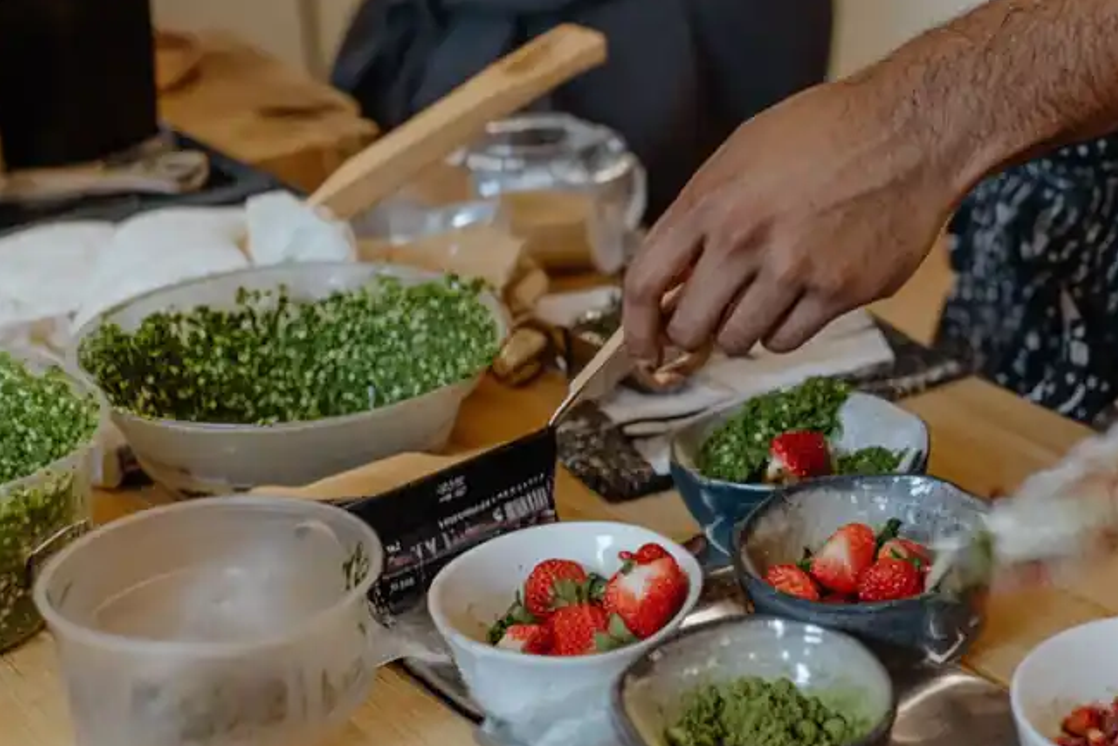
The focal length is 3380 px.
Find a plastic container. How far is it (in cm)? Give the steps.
Location: (286, 438)
Endpoints: (114, 414), (486, 369)
Span in the image = sqrt((486 - 114)^2 + (414 - 369)^2) = 375 px
Physical span ≈ 15.1 cm
Distance = focal length * physical span / span in the image = 3380 * 15.1 / 375 = 136.1 cm
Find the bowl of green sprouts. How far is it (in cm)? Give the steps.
Location: (290, 369)
Endpoints: (104, 393), (500, 343)
Span in the image = sqrt((500 - 104)^2 + (393 - 343)^2) = 399 px
Physical span ≈ 16.7 cm
Distance = focal length * physical span / span in the image = 3380 * 16.7 / 399 = 141.5 cm
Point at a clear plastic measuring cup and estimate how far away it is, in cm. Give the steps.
Location: (214, 634)
Endpoints: (62, 672), (367, 598)
Span in the image = sqrt((367 - 62)^2 + (672 - 598)^2) = 314 px
Physical span ≈ 11.3 cm
Distance = focal length * physical span / span in the image = 3380 * 11.3 / 314 = 121.6 cm
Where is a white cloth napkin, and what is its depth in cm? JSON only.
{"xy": [128, 262], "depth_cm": 147.6}
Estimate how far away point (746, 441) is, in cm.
135.4
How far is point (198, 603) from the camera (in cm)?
125.0
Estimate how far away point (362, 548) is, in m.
1.247
